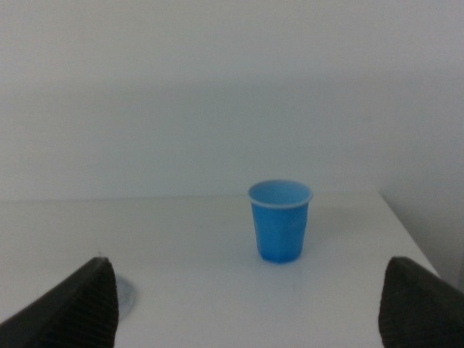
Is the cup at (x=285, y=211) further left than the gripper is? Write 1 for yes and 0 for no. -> 0
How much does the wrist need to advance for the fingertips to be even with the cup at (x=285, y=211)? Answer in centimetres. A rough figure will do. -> 30 cm
